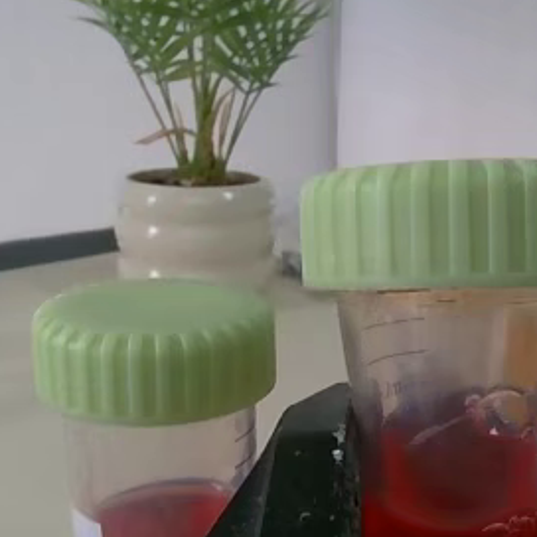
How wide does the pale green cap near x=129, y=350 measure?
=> Roughly 0.033 metres.
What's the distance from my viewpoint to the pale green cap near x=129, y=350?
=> Maybe 0.104 metres.
